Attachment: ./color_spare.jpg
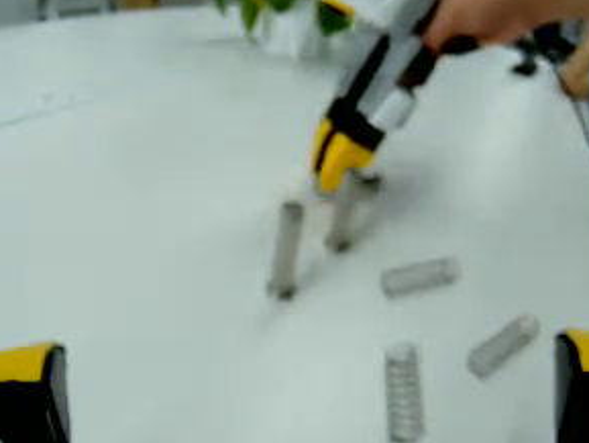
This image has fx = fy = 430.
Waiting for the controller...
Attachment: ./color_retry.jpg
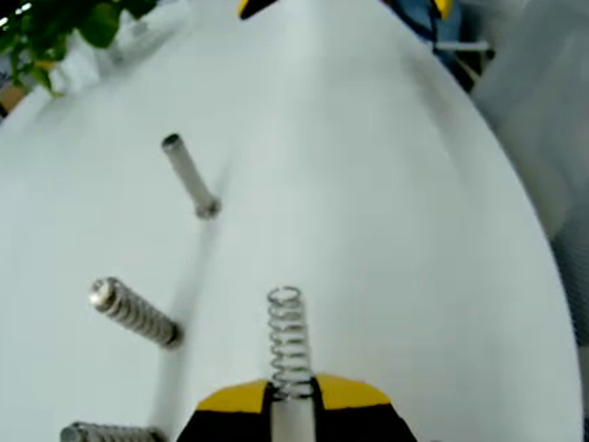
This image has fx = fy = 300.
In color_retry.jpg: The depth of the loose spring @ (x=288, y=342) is 12.5 cm.
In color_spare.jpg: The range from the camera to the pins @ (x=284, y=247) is 22.8 cm.
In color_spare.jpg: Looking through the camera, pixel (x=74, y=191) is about 29.8 cm away.
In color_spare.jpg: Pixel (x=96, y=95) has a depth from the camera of 47.3 cm.
